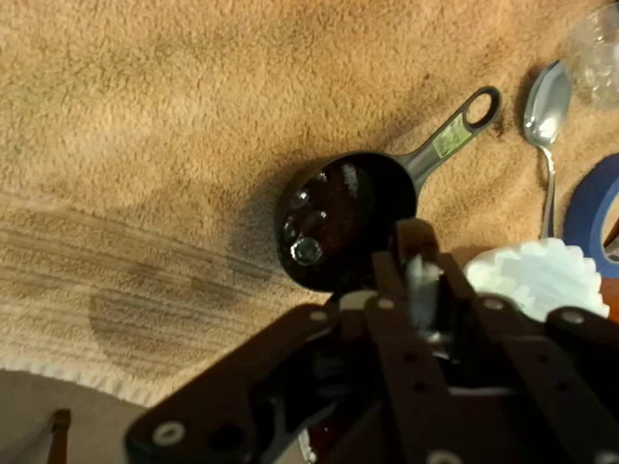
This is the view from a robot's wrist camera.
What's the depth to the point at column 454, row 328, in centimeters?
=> 13.5 cm
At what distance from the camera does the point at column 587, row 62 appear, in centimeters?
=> 33.5 cm
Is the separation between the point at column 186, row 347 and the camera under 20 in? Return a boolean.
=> True
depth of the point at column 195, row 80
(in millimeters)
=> 253 mm
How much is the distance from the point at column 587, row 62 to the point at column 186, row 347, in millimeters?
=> 340 mm
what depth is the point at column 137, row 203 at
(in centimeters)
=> 26.1 cm
